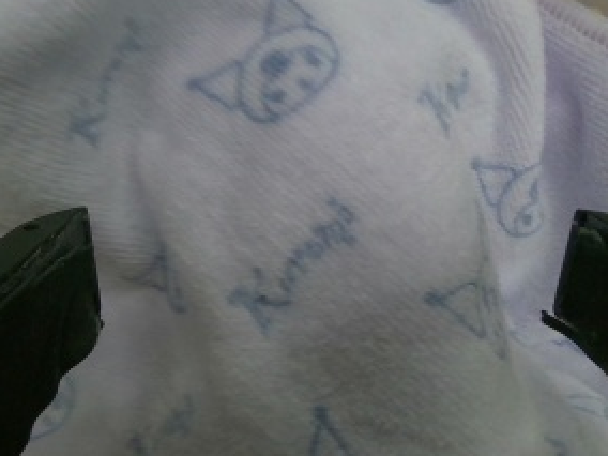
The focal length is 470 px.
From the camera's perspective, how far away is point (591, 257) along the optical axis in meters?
0.08

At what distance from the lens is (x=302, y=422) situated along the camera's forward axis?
0.261ft

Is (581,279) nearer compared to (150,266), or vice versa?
(581,279)

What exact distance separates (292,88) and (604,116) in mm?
75

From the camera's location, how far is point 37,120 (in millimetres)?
79

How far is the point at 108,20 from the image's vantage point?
0.08 m

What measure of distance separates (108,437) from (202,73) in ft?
0.28

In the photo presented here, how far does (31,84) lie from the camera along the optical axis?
2.97 inches

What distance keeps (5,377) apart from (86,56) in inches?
2.16

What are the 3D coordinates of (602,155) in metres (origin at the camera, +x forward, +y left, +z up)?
(0.110, -0.068, 0.017)

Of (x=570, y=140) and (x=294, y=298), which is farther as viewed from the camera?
(x=570, y=140)

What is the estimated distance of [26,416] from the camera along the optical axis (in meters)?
0.07

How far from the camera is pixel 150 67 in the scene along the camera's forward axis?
0.09 m

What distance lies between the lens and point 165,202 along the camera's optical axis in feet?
0.31

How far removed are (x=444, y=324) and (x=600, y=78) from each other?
76 mm

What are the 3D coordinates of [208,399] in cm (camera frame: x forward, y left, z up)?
(8.9, 1.8, -3.3)

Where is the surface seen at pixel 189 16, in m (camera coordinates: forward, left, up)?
(0.090, 0.023, 0.042)

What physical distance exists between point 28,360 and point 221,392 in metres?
0.03

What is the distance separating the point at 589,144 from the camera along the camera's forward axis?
11.2 cm

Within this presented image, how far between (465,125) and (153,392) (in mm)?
93
